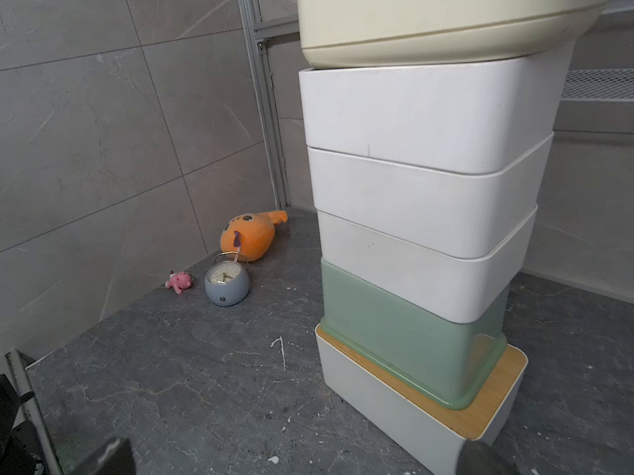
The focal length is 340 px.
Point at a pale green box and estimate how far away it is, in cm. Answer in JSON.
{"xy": [404, 346], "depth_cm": 33.9}
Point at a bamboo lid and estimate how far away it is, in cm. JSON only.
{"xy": [493, 398], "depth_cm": 32.8}
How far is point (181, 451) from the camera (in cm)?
43.2
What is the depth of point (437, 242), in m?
0.255
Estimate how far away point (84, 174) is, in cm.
66.4
